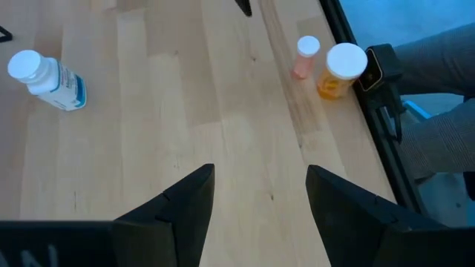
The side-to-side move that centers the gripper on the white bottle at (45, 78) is 9.8 inches left.
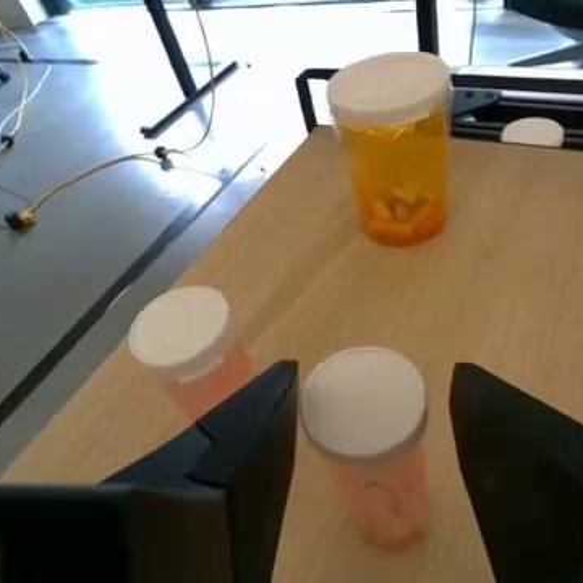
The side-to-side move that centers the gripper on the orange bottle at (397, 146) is 0.5 inches right.
